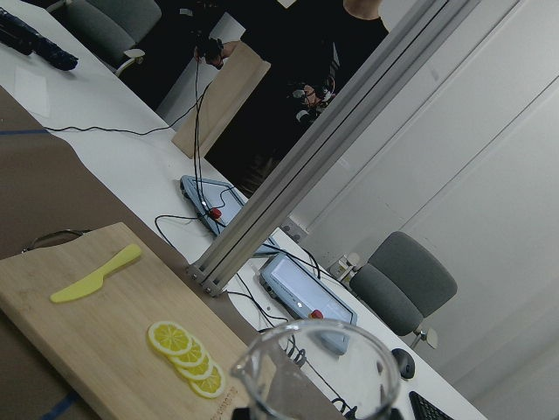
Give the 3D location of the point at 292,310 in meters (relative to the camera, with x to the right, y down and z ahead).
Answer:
(0.028, 0.249, 0.991)

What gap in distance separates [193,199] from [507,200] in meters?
1.96

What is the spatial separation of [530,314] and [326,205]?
1.38 m

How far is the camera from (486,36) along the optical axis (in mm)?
2157

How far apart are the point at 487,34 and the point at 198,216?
6.416ft

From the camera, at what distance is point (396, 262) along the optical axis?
2.14 m

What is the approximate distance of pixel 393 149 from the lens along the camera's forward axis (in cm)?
240.5

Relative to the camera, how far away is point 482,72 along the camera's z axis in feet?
7.20

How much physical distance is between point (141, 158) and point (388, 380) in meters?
1.08

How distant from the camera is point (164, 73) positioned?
2.50 m

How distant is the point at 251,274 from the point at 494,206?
185.0 cm

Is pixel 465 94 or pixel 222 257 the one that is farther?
pixel 465 94

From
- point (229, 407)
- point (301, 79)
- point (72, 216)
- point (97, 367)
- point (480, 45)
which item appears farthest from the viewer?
point (480, 45)

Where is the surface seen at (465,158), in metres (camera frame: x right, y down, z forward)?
(1.058, -0.285, 2.315)

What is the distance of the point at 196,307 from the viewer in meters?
0.61

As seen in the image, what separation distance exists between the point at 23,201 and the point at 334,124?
1.483 ft

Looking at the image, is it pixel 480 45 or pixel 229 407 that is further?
pixel 480 45

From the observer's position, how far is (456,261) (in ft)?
8.06

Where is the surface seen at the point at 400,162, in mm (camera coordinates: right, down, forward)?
(716, -276, 2411)

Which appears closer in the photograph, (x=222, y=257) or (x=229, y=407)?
(x=229, y=407)

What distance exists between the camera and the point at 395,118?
2.37 m

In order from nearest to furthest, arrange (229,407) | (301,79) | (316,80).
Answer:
(229,407) < (316,80) < (301,79)

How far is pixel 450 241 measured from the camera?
8.015ft
